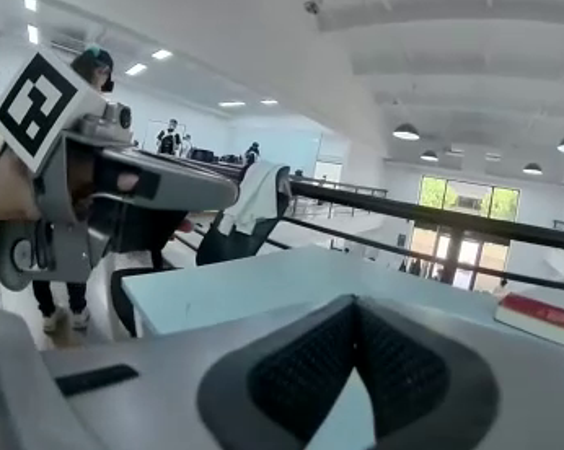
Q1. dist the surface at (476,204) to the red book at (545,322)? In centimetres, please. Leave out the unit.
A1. 593.2

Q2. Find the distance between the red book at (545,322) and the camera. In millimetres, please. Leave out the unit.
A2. 411

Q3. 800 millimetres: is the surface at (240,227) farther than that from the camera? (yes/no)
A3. Yes.

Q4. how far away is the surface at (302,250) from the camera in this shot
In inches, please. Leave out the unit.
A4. 44.0

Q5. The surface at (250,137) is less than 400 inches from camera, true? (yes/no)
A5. Yes.

